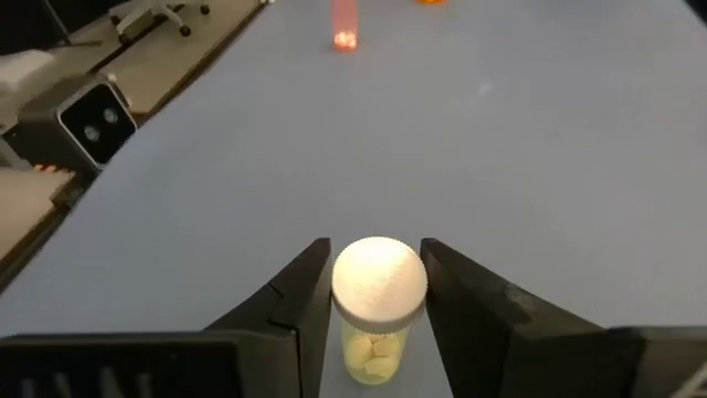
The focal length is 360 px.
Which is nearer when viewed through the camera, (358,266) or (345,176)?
(358,266)

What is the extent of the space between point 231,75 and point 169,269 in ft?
0.642

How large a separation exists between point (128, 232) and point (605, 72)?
36.9 centimetres

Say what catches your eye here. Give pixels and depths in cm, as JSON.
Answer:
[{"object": "white cap", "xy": [379, 275], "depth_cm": 9.6}]

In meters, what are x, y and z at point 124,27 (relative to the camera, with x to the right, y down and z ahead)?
(-1.592, -1.187, 2.494)

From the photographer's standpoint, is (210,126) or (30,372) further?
(210,126)

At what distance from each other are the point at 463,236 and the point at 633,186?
0.363 feet

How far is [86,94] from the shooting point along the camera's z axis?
20.8 cm

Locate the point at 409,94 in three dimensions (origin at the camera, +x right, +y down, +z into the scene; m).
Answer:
(0.045, -0.080, 0.282)

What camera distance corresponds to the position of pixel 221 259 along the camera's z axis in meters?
0.181

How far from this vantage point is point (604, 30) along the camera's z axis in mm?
353

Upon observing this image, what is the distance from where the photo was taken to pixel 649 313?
154 millimetres

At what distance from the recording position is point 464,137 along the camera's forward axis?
24.3 cm

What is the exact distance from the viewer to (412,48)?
0.339 m

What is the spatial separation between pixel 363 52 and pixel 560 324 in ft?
1.042

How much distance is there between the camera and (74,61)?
2.266 meters

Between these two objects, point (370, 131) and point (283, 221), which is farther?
point (370, 131)

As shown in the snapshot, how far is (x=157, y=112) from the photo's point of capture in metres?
0.275
